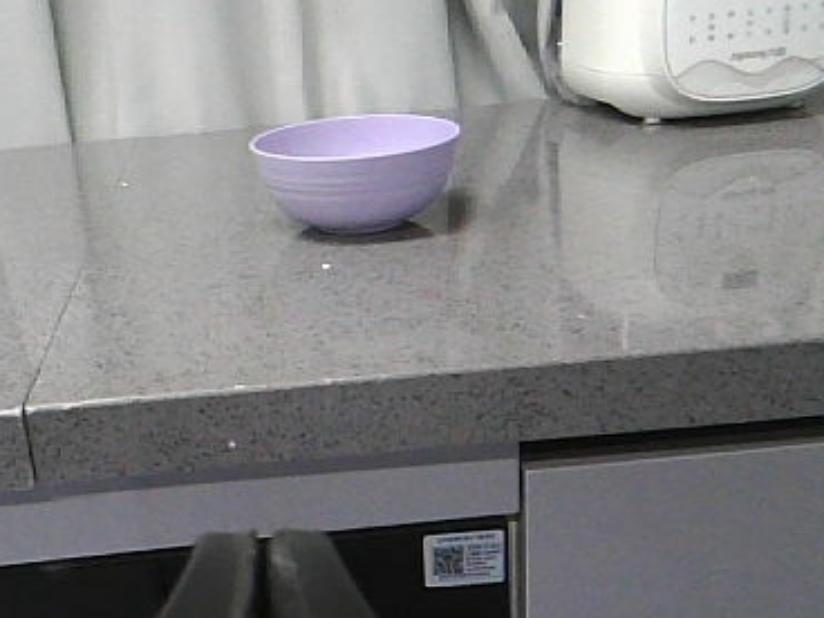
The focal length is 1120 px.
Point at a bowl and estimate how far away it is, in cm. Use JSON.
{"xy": [348, 175], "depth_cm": 66.5}
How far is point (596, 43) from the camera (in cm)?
95.9
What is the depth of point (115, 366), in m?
0.545
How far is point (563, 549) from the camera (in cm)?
55.6
